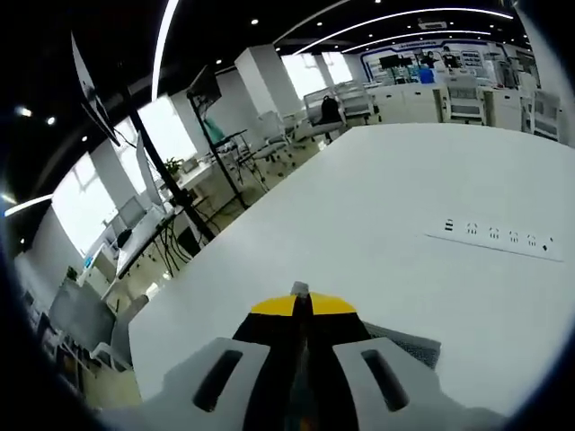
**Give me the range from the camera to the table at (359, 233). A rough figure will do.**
That's 30 cm.

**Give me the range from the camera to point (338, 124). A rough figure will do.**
That's 218 cm.

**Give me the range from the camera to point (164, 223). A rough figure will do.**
That's 42 cm.

